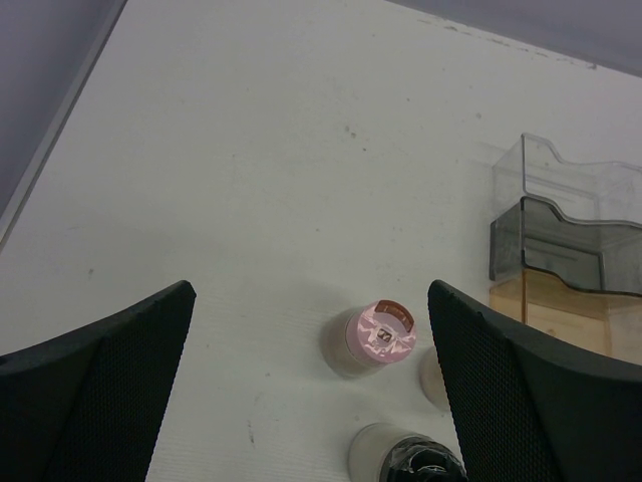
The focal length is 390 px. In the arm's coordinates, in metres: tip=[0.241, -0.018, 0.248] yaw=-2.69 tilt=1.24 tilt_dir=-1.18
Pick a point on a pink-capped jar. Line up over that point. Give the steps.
Pink-capped jar: pixel (373, 336)
Spot straight below the gripper: (273, 366)
Error right in the picture ~ 0.067 m
Error up in the picture ~ 0.012 m
Picture right, in the arm's axes = (cos(yaw), sin(yaw)) = (cos(-2.69), sin(-2.69)) = (-0.900, -0.436)
Picture up, in the arm's axes = (-sin(yaw), cos(yaw)) = (0.436, -0.900)
Move = error right * picture right + error up * picture up = 0.067 * (-0.900, -0.436) + 0.012 * (0.436, -0.900) = (-0.055, -0.040) m
Goal = tip + move = (0.241, -0.018) + (-0.055, -0.040) = (0.186, -0.058) m
Length of the move = sqrt((-0.055)**2 + (-0.040)**2) = 0.068 m
Lined up already (within 0.02 m)? 0.068 >= 0.02, so no
